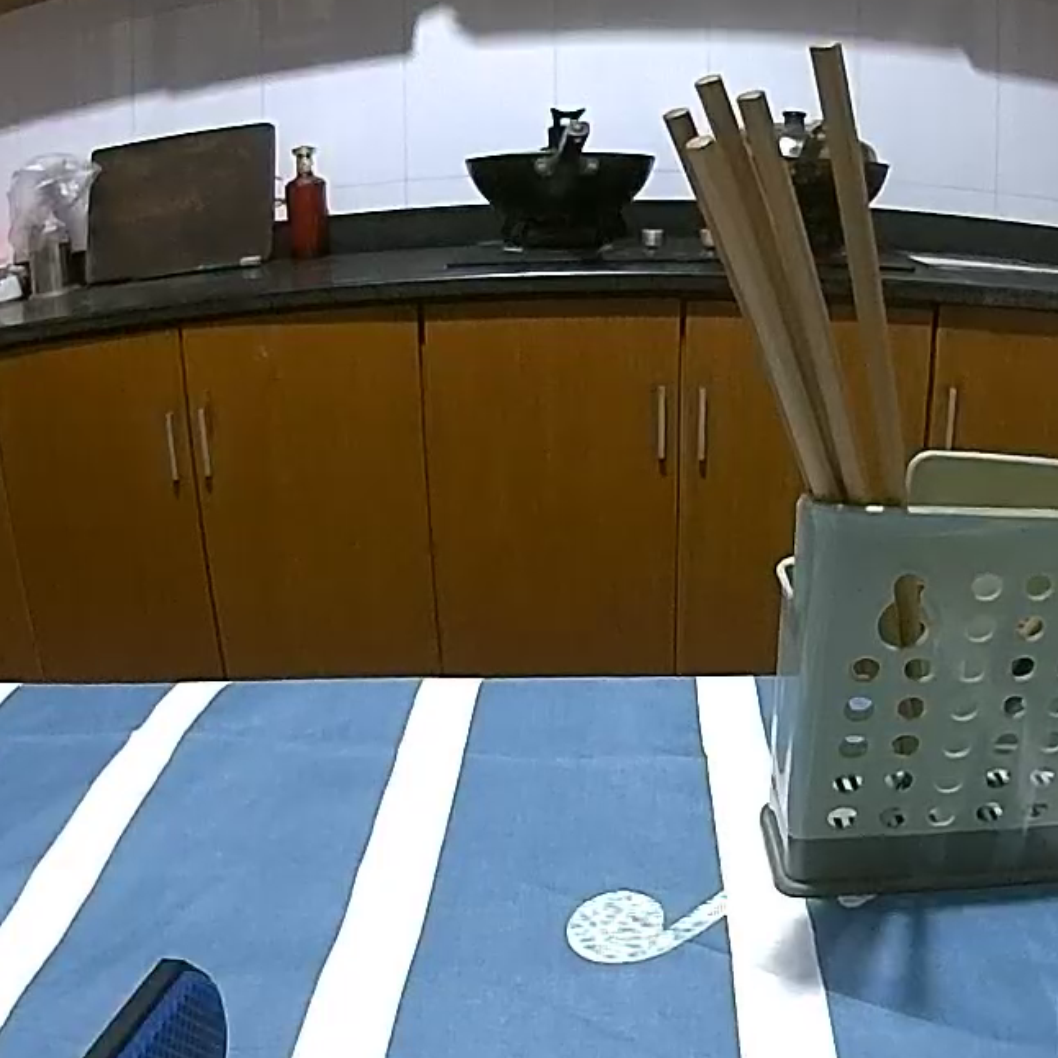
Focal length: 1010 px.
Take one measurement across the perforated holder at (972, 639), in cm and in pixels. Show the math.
Actual size ≈ 15.6 cm
Edges: (966, 885), (991, 455)
Apparent size = √((991 - 966)² + (885 - 455)²) = 431 px
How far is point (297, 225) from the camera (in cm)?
175.3
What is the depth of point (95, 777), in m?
0.400
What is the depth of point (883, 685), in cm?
31.5
